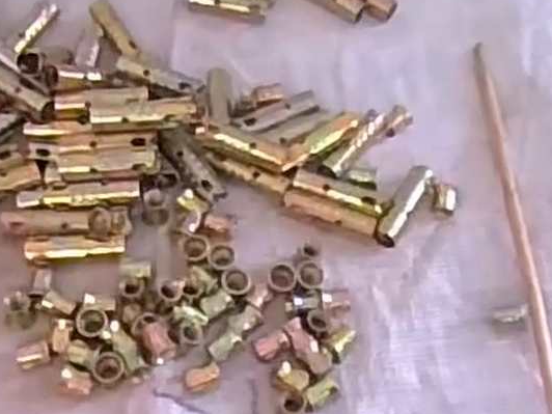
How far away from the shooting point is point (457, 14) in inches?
16.64

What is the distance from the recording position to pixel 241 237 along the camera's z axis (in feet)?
1.16

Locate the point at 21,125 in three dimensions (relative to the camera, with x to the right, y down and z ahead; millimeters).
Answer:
(-113, -36, 362)

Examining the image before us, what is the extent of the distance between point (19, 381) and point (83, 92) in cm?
12.7

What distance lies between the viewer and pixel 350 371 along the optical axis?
1.064 ft

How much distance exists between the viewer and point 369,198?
35.6 cm

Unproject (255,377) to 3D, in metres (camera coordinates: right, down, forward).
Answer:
(-0.008, 0.066, 0.320)

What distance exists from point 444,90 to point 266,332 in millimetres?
156

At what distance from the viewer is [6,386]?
0.31 meters

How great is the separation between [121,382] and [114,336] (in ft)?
0.06

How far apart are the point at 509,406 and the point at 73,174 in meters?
0.19

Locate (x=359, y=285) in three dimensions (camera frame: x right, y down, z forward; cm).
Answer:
(3.4, 3.3, 34.5)

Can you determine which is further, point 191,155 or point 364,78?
point 364,78

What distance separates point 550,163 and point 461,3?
0.333 feet

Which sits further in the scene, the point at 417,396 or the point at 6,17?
the point at 6,17

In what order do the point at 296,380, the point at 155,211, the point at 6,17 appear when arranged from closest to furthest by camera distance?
1. the point at 296,380
2. the point at 155,211
3. the point at 6,17

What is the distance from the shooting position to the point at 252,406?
1.037 ft

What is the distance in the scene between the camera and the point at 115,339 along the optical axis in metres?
0.31

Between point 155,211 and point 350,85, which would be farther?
point 350,85

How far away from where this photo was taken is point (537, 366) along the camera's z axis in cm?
32.2

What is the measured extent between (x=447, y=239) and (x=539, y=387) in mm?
72

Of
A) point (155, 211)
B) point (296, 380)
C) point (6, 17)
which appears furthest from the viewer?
point (6, 17)

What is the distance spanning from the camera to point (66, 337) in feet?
1.03
